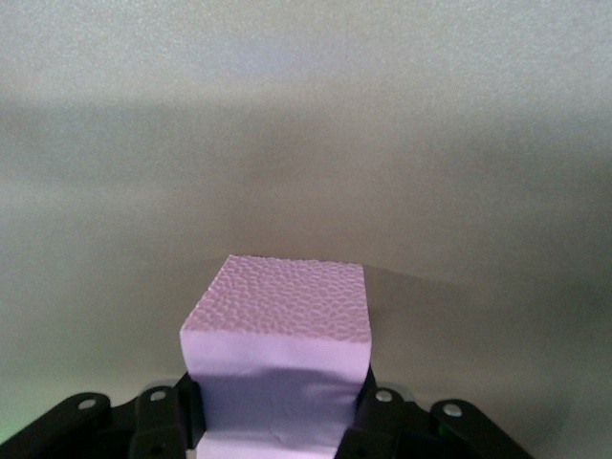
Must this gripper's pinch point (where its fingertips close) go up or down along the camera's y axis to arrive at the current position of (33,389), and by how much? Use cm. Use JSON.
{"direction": "down", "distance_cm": 2.8}

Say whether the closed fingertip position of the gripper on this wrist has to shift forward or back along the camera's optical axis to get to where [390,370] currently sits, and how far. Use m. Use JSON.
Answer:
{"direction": "forward", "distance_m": 0.019}

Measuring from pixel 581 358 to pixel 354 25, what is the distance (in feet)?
0.576

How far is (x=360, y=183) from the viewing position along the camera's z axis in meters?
0.147

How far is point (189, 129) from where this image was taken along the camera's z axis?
0.144m

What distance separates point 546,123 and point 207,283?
15.2 cm

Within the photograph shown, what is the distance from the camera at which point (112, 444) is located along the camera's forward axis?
103mm

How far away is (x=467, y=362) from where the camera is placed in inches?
6.97

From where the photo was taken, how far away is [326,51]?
0.423 ft

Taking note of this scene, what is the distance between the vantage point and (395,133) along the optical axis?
0.138 m

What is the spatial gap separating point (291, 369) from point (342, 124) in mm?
88

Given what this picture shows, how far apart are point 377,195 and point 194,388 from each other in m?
0.097

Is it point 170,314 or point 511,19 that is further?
point 170,314

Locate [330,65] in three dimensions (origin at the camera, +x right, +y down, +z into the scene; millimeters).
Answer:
(8, -60, 131)

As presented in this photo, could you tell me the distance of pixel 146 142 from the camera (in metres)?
0.148

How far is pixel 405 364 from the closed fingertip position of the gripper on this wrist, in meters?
0.060

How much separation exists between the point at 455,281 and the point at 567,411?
9.7 cm

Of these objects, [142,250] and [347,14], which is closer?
[347,14]

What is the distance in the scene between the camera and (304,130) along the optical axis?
141 millimetres

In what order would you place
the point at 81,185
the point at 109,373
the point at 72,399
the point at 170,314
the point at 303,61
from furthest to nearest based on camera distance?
the point at 109,373 → the point at 170,314 → the point at 81,185 → the point at 303,61 → the point at 72,399

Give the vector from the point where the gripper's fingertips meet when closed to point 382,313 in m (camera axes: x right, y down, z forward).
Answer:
(0.044, -0.026, 0.006)

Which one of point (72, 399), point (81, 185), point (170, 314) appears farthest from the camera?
point (170, 314)

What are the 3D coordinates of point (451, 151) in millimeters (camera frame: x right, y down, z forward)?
(54, -31, 139)

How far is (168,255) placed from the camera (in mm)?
168

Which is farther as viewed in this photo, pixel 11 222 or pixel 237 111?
pixel 11 222

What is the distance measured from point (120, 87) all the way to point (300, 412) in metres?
0.135

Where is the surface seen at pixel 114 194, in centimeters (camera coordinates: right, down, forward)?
(-8.4, -1.7, 15.8)
